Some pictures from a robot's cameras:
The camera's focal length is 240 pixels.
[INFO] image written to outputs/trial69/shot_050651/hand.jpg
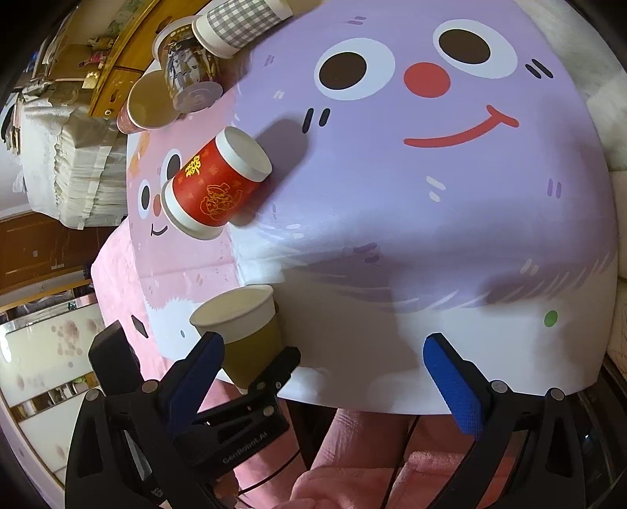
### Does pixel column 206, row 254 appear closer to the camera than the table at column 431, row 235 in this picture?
no

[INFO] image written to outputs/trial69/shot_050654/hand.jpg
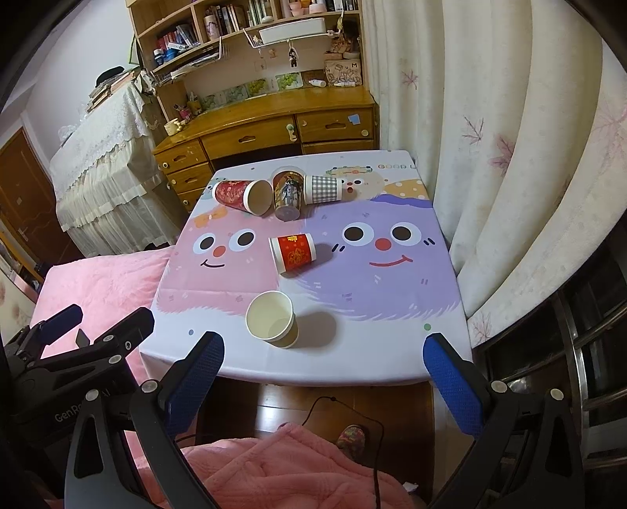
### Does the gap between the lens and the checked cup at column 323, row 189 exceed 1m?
no

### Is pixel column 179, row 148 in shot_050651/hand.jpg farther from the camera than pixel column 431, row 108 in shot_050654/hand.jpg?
no

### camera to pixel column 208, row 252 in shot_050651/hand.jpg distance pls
0.257m

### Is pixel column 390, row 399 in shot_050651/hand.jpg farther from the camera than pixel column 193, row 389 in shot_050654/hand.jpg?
yes

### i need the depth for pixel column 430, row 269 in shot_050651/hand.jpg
0.157m

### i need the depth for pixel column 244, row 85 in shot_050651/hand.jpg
0.195m

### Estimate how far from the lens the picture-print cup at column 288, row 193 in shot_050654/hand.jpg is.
0.563m

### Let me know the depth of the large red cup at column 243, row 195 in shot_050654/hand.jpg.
0.570m

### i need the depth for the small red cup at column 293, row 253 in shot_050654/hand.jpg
0.464m

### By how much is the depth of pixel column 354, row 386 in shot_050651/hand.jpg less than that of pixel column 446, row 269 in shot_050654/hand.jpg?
0.259m

